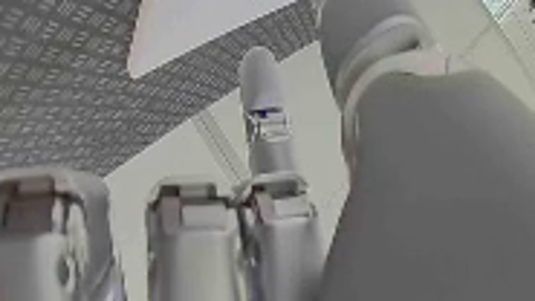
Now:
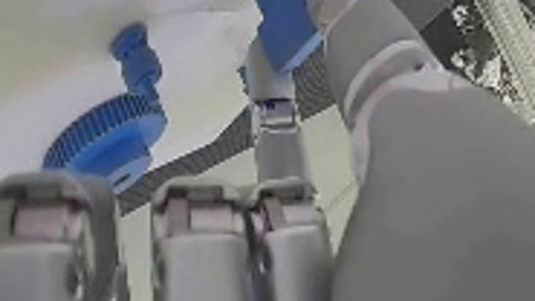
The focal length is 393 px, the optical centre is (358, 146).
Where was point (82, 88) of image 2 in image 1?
out of view
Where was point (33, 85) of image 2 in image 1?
out of view
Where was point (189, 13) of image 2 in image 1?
out of view
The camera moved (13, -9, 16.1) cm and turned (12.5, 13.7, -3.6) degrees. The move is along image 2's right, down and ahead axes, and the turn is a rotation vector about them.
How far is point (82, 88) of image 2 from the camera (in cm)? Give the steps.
Same point in image 1: out of view, so can't triangulate
Depth ≈ 12.4 cm
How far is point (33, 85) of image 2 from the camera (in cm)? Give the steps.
Same point in image 1: out of view, so can't triangulate
Depth ≈ 10.0 cm
